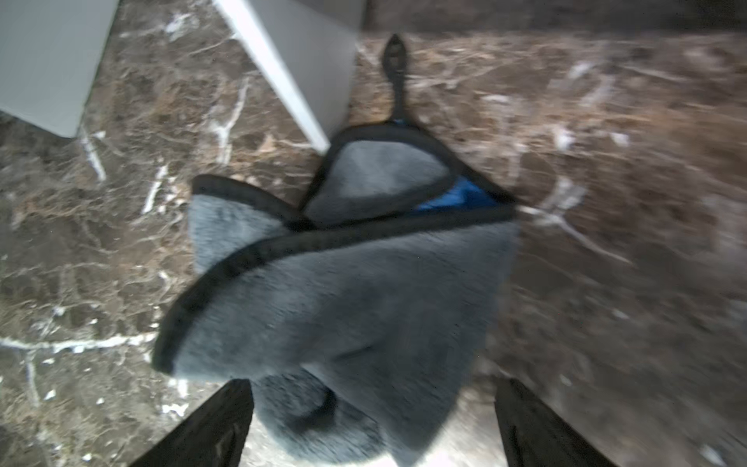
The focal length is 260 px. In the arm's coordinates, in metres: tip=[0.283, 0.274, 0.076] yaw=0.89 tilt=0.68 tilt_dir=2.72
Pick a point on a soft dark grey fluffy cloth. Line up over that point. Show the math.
Soft dark grey fluffy cloth: at (351, 326)
Where the gripper would land: (396, 361)
Offset right in the picture ≈ -0.022 m
Offset up in the picture ≈ 0.016 m
Picture right, in the arm's axes = (cos(yaw), sin(yaw)) = (cos(0.89), sin(0.89)) = (0.629, 0.777)
Picture up, in the arm's axes = (-sin(yaw), cos(yaw)) = (-0.777, 0.629)
Move = offset right * picture right + offset up * picture up = -0.022 * (0.629, 0.777) + 0.016 * (-0.777, 0.629) = (-0.026, -0.007) m
Target = tip + move = (0.283, 0.274) + (-0.026, -0.007) = (0.257, 0.267) m
Length of the move = sqrt((-0.026)^2 + (-0.007)^2) = 0.027 m
Already lined up (within 0.02 m)? 0.027 >= 0.02, so no
